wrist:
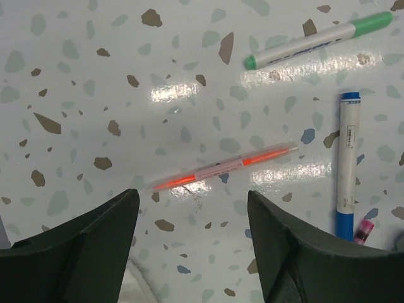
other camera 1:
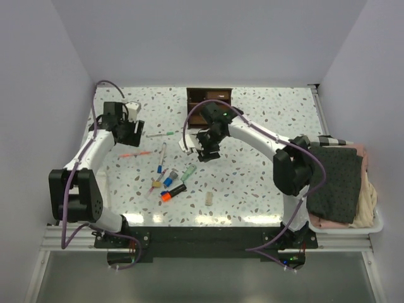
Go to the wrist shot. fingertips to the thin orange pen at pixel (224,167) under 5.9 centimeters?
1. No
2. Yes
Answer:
1.
